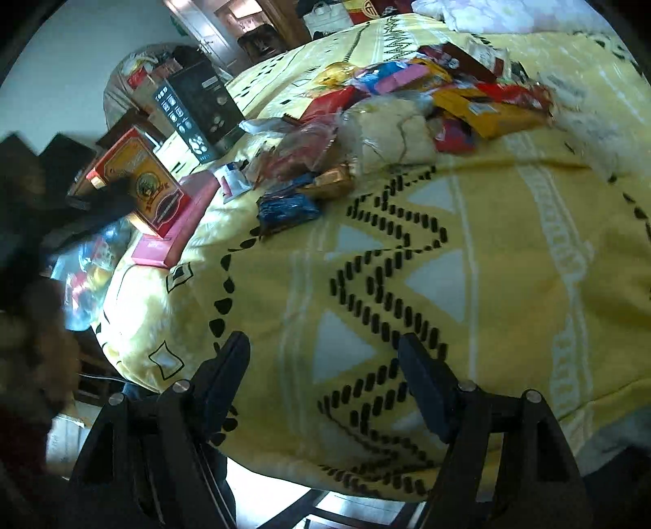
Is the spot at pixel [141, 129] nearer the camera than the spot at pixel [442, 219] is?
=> no
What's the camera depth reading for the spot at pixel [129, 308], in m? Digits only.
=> 0.251
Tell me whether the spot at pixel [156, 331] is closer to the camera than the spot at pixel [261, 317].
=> no
